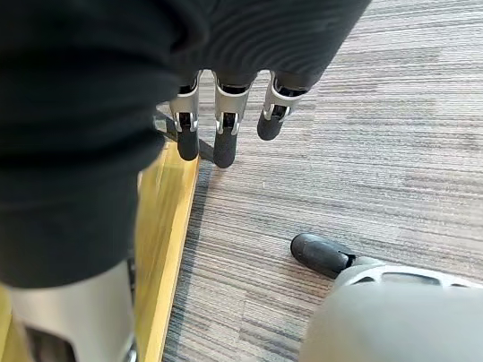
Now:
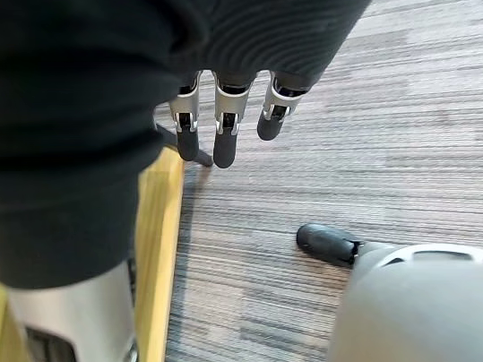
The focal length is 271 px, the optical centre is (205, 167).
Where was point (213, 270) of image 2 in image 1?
[219, 269]
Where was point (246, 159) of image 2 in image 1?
[262, 163]
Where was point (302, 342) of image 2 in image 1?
[298, 350]
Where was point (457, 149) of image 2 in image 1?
[480, 175]
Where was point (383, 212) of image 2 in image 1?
[397, 232]
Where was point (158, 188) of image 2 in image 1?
[171, 184]
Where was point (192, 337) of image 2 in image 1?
[192, 331]
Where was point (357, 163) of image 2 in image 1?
[374, 179]
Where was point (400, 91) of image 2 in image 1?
[426, 110]
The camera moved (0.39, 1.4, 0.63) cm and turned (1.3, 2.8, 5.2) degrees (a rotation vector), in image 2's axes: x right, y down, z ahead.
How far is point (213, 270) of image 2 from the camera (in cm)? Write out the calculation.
Same point in image 1: (219, 269)
Lens distortion: small
With the camera's turn undone = (219, 269) rotated by (-1.3, -2.8, -5.2) degrees = (215, 275)
Disparity in y = 275 - 270 = 5 px, too small to triangulate
Estimated depth: about 61.0 cm
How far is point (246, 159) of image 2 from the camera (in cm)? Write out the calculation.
Same point in image 1: (262, 163)
Lens distortion: small
With the camera's turn undone = (262, 163) rotated by (-1.3, -2.8, -5.2) degrees = (248, 165)
Disparity in y = 165 - 159 = 6 px, too small to triangulate
Estimated depth: about 62.1 cm
